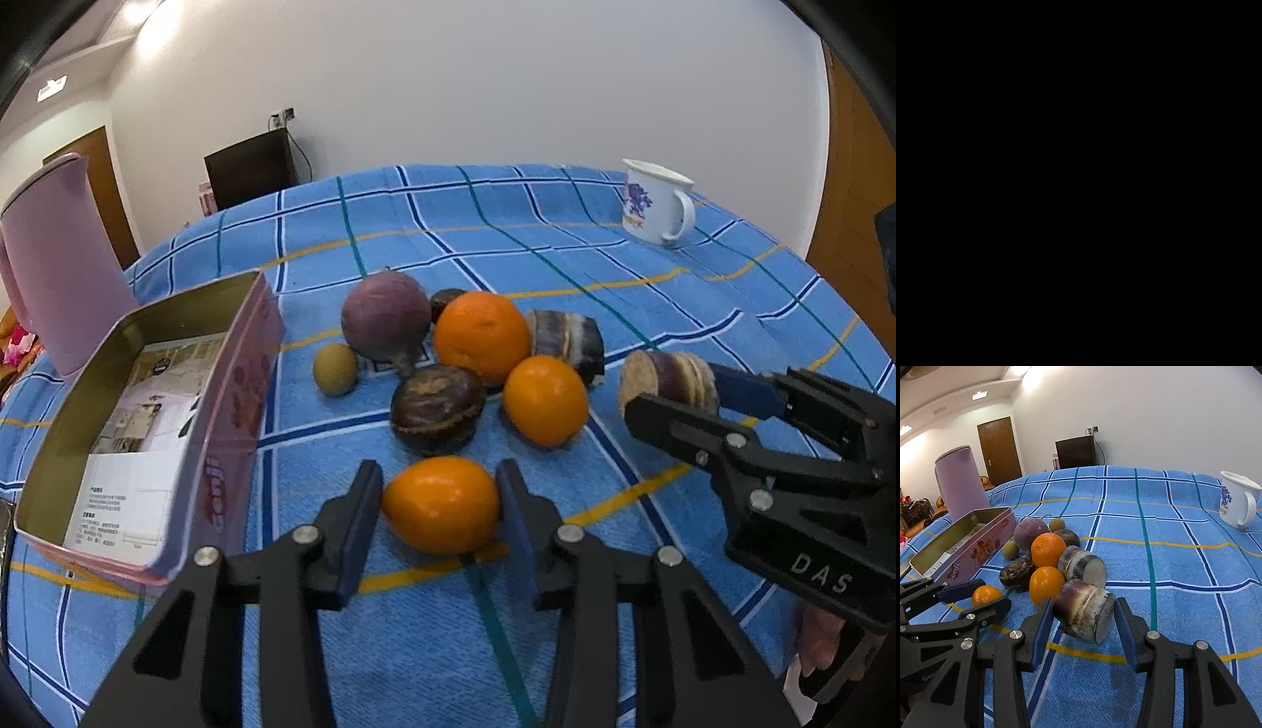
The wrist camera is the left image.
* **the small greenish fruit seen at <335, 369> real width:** 1.0 in
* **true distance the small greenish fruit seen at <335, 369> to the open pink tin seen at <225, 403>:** 2.3 in
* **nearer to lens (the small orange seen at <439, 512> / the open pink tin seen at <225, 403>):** the small orange
